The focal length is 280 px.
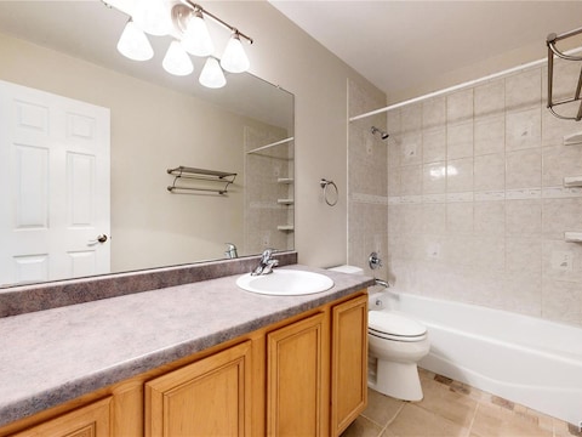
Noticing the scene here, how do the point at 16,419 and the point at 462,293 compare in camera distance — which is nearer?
the point at 16,419

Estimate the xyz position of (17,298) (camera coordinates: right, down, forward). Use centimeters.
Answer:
(-86, 25, 80)

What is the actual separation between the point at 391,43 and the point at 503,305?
2.22 meters

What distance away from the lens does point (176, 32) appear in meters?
1.26

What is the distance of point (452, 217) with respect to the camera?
8.54ft

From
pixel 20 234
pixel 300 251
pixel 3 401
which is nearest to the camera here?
pixel 3 401

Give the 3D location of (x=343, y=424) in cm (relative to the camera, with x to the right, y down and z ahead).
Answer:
(23, 93, 128)

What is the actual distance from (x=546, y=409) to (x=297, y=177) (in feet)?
6.42

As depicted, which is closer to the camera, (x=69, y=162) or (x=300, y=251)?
(x=69, y=162)

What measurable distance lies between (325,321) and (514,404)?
1.52 m

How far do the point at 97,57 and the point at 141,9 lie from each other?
0.27 m

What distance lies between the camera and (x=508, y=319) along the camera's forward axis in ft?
7.55

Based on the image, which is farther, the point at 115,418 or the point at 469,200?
the point at 469,200

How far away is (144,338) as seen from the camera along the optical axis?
663 millimetres

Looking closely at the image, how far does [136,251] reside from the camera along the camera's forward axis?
3.66 feet

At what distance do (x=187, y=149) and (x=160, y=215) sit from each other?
0.34m

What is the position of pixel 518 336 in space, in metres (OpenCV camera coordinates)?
(1.70, 0.90, 2.25)

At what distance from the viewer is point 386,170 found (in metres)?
2.95

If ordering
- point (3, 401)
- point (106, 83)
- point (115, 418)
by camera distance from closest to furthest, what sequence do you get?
1. point (3, 401)
2. point (115, 418)
3. point (106, 83)

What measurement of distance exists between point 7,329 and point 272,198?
4.30 feet

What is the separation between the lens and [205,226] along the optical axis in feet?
4.53

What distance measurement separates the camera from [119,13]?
109cm

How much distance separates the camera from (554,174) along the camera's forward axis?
219 cm
